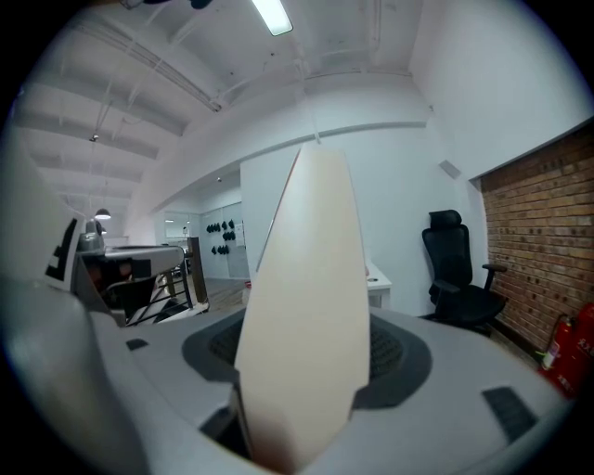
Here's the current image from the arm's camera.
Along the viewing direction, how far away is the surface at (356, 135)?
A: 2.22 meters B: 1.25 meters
B
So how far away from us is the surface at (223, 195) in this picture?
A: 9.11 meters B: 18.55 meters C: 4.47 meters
C
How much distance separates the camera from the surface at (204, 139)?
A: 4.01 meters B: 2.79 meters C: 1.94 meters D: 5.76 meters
C
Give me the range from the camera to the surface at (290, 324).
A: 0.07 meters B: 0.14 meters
A
